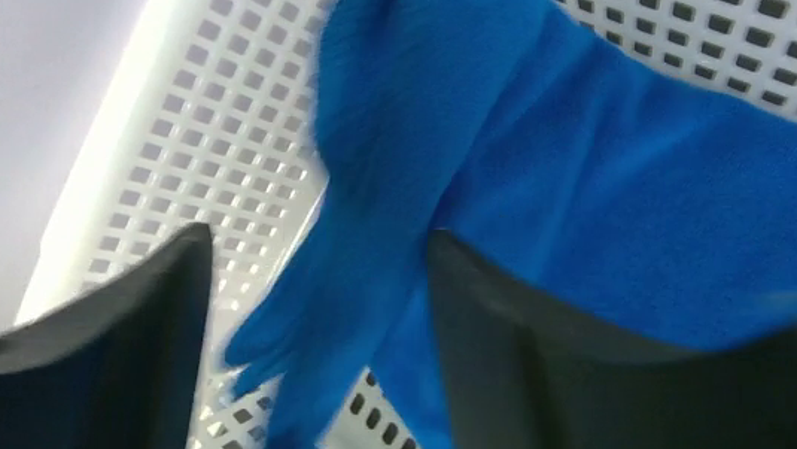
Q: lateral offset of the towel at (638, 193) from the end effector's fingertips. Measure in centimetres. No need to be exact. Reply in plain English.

It's 11 cm to the right.

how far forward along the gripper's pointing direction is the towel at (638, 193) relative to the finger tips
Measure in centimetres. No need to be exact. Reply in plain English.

That'd be 4 cm.

